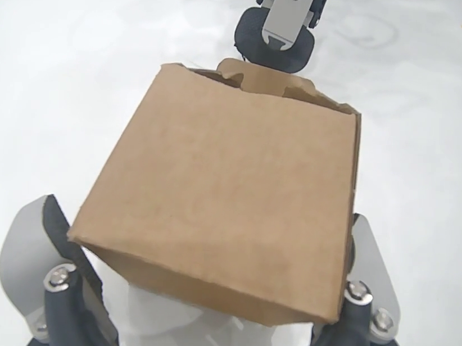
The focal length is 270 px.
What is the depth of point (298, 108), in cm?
10.3
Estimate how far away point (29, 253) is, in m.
0.079
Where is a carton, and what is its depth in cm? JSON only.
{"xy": [229, 194], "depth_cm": 8.1}
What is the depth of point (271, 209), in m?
0.080
